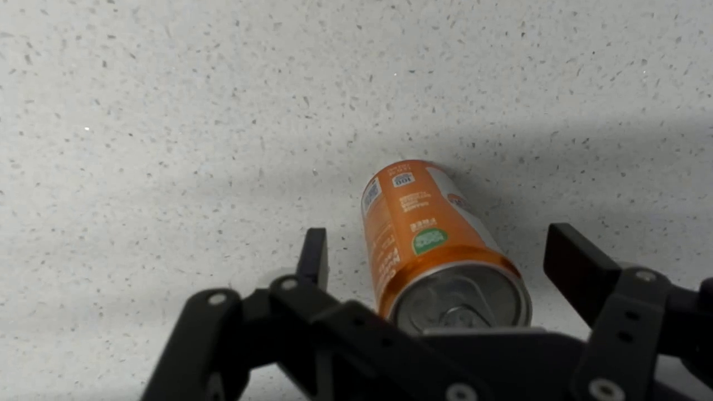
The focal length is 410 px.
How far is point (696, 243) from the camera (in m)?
0.272
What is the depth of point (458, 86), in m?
0.216
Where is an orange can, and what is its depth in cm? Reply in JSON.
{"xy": [449, 284], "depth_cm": 14.5}
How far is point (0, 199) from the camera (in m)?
0.222
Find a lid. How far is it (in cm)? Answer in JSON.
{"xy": [469, 296], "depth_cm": 14.7}
